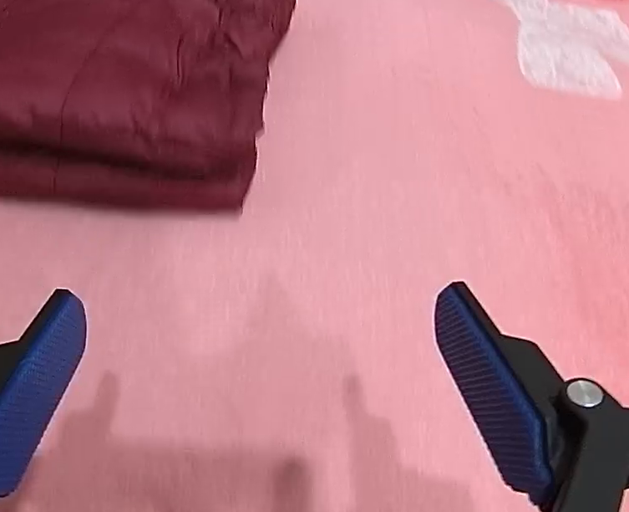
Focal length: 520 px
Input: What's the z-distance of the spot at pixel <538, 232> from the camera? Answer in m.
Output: 0.263
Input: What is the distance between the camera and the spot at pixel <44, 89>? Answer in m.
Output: 0.208
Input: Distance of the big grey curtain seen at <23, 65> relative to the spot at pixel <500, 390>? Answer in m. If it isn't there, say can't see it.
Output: can't see it
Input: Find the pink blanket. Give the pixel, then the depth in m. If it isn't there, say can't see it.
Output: <550, 192>, 0.288 m
